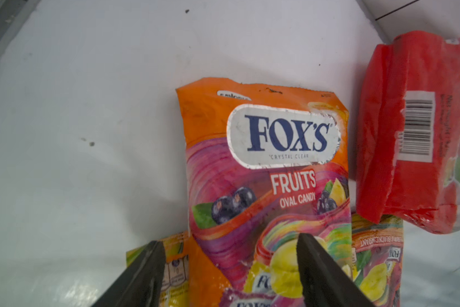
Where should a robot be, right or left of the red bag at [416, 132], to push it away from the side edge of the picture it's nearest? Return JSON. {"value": "right"}
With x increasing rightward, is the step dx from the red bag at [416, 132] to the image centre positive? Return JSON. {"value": "no"}
